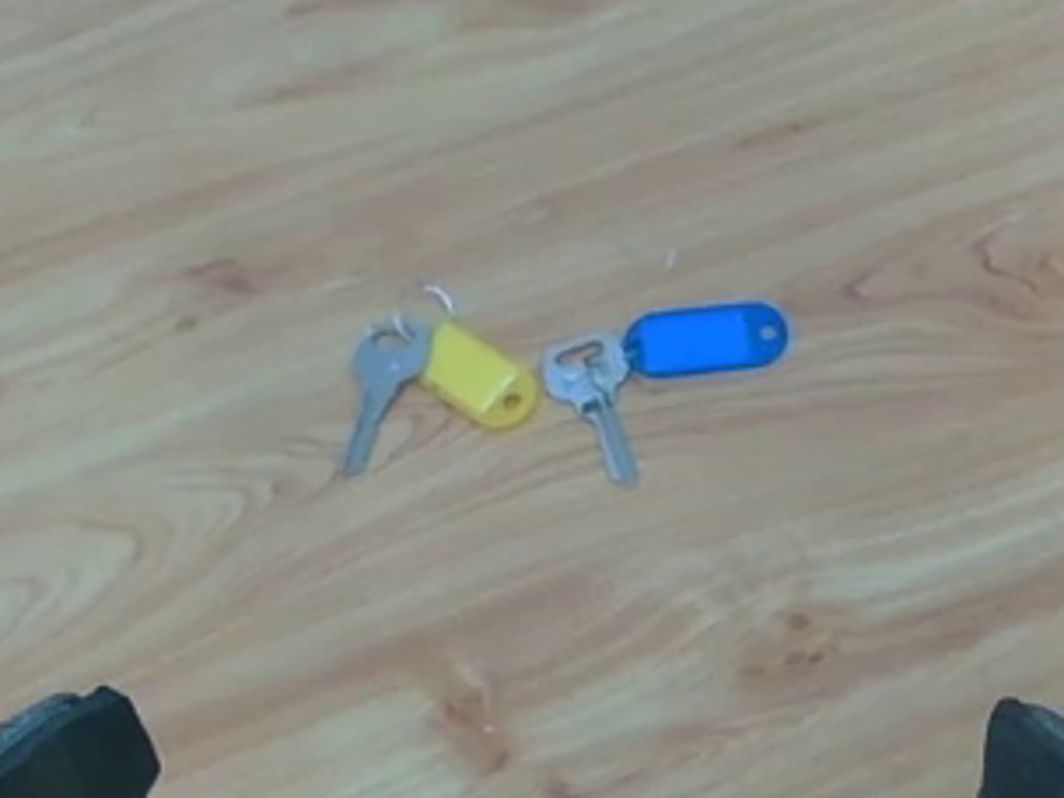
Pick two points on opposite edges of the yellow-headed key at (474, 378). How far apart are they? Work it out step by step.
Actual size ≈ 3.7 cm
Endpoints: (431, 349), (530, 415)
Size in the image = √((530 - 431)² + (415 - 349)²) = 119 px
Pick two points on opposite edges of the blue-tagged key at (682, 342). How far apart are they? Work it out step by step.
Actual size ≈ 4.8 cm
Endpoints: (624, 349), (784, 331)
Size in the image = √((784 - 624)² + (349 - 331)²) = 161 px
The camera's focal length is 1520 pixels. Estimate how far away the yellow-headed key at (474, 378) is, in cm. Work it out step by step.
Depth = focal length · actual size / size in the image = 1520 · 3.7 / 119 = 47.3 cm
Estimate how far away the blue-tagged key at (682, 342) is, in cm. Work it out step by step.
Depth = focal length · actual size / size in the image = 1520 · 4.8 / 161 = 45.3 cm
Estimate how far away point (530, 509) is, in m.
0.436
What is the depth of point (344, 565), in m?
0.437
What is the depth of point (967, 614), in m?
0.400
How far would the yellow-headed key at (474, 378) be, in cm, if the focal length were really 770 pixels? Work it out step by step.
Depth = focal length · actual size / size in the image = 770 · 3.7 / 119 = 23.9 cm
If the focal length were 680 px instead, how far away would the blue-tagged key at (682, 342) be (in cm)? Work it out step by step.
Depth = focal length · actual size / size in the image = 680 · 4.8 / 161 = 20.3 cm
